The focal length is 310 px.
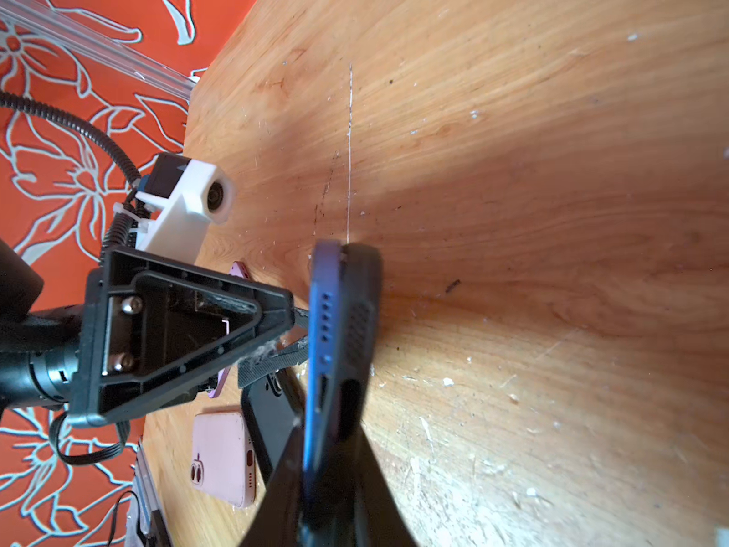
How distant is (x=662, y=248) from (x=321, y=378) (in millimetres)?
120

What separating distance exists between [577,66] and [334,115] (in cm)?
16.3

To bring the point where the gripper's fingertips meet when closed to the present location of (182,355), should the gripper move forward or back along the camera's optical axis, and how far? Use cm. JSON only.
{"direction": "forward", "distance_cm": 3.6}

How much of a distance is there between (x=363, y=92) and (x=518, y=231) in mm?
151

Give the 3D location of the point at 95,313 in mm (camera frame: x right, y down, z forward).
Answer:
(-109, 15, 112)

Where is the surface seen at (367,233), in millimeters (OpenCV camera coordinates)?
(1, -25, 205)

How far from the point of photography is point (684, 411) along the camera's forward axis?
10.7cm

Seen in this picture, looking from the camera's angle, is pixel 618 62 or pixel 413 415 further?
pixel 413 415

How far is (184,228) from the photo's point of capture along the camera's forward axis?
0.185 meters

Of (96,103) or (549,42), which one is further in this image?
(96,103)

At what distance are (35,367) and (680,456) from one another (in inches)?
11.16

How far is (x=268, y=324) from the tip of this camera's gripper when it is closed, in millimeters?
48

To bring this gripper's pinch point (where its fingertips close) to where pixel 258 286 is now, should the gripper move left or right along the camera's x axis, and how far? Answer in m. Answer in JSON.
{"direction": "left", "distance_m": 0.032}

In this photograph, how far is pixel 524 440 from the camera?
0.439 feet

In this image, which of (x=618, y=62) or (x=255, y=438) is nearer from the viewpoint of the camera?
(x=618, y=62)

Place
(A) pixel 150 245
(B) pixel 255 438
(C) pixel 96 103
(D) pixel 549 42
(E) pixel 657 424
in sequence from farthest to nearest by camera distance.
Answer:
(C) pixel 96 103 → (B) pixel 255 438 → (A) pixel 150 245 → (D) pixel 549 42 → (E) pixel 657 424

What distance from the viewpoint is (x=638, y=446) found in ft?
0.370

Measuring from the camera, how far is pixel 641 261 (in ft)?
0.382

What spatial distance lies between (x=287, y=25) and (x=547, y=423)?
399 millimetres

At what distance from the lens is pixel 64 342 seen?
157 millimetres

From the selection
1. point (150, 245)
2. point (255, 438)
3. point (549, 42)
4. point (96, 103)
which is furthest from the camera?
point (96, 103)

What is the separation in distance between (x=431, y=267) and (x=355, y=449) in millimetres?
116

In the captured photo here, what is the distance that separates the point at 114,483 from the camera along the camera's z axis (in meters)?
0.592

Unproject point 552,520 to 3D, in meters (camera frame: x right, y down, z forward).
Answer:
(0.068, 0.085, 0.125)

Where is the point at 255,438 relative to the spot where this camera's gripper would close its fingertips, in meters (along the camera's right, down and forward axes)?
(-0.086, 0.090, 0.173)

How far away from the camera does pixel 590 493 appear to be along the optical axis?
11.9 cm

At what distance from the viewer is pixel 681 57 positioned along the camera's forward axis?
0.115 metres
